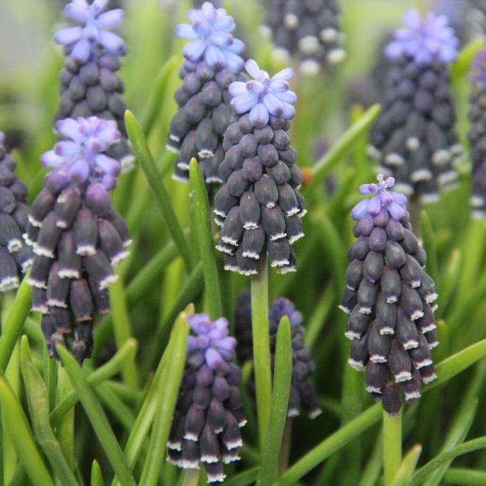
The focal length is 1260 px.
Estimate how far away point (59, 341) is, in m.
0.196
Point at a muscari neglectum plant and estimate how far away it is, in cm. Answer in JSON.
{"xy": [419, 109], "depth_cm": 26.1}
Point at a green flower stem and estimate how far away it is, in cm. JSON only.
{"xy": [261, 346], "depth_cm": 20.9}
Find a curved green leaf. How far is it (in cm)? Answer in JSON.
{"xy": [157, 186], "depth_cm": 21.8}
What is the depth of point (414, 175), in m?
0.261
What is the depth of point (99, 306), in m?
0.195
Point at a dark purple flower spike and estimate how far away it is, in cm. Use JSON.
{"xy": [76, 233], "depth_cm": 18.7}
